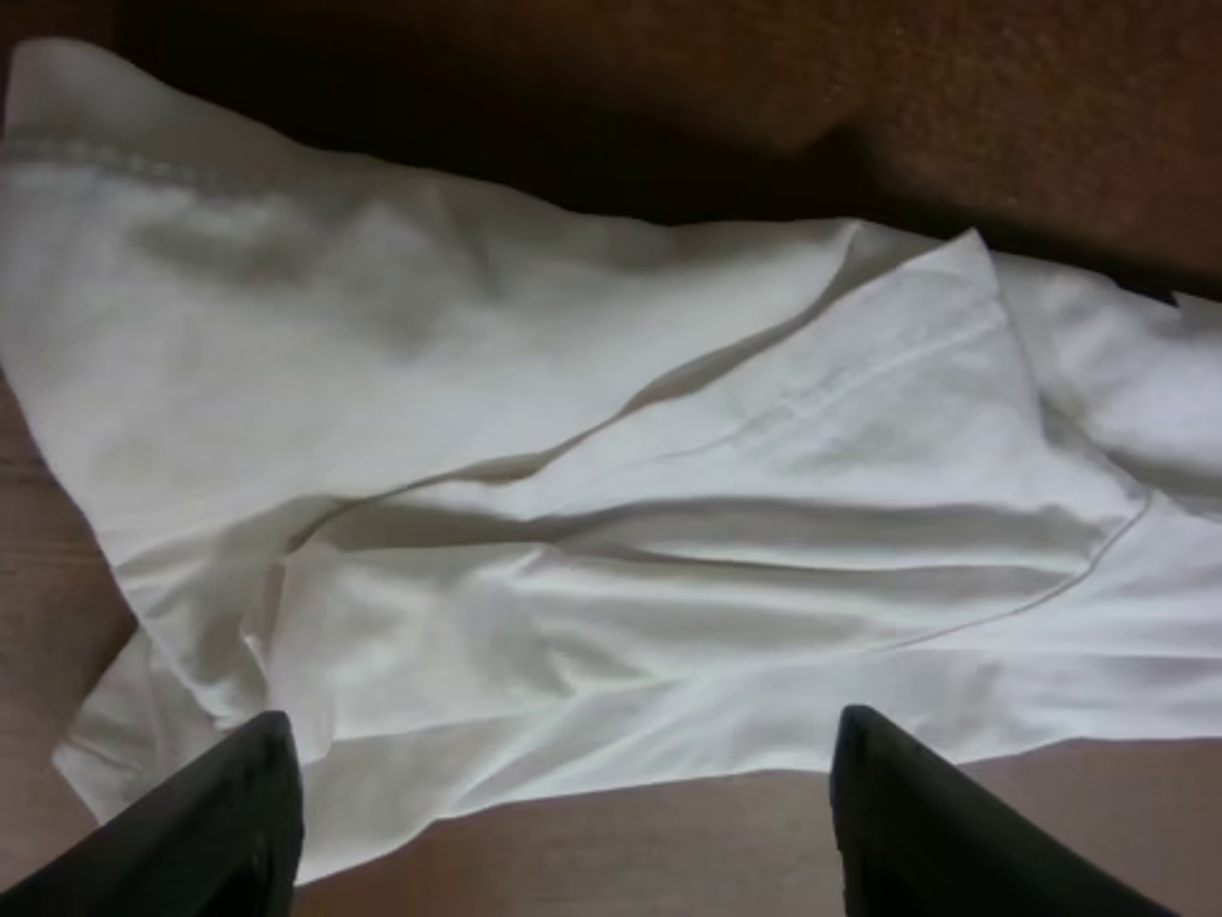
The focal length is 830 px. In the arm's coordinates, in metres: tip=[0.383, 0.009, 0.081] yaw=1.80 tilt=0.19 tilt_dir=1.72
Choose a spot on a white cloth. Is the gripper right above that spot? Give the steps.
White cloth: at (566, 492)
Spot straight below the gripper: (496, 459)
Offset right in the picture: about 0.014 m
Offset up in the picture: about -0.009 m
Picture right, in the arm's axes = (cos(yaw), sin(yaw)) = (cos(1.80), sin(1.80)) = (-0.227, 0.974)
Picture up, in the arm's axes = (-sin(yaw), cos(yaw)) = (-0.974, -0.227)
Move = offset right * picture right + offset up * picture up = 0.014 * (-0.227, 0.974) + (-0.009) * (-0.974, -0.227) = (0.006, 0.016) m
Goal = tip + move = (0.383, 0.009) + (0.006, 0.016) = (0.389, 0.025) m
Distance to move = sqrt(0.006^2 + 0.016^2) = 0.017 m
Lined up (within 0.02 m)? 0.017 < 0.02, so yes
